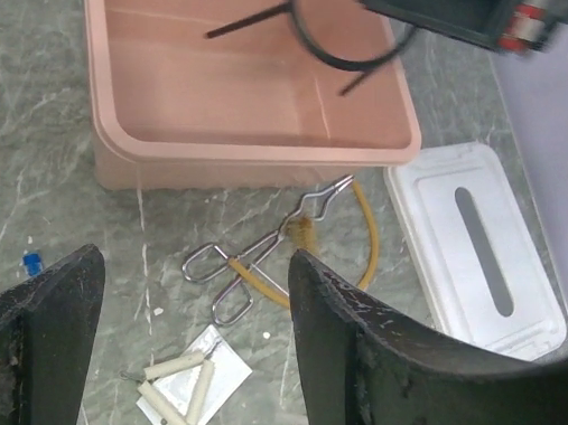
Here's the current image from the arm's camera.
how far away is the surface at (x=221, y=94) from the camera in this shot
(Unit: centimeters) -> It's roughly 53.0 centimeters from the lens.
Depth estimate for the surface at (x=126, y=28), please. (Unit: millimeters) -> Looks like 472 millimeters.
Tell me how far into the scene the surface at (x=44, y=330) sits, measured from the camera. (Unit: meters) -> Looks like 0.092 meters.
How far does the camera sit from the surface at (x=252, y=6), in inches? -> About 19.4 inches.
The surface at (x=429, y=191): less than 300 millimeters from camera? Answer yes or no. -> No.
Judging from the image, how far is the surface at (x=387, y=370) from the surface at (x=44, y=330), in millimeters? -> The distance is about 66 millimeters.
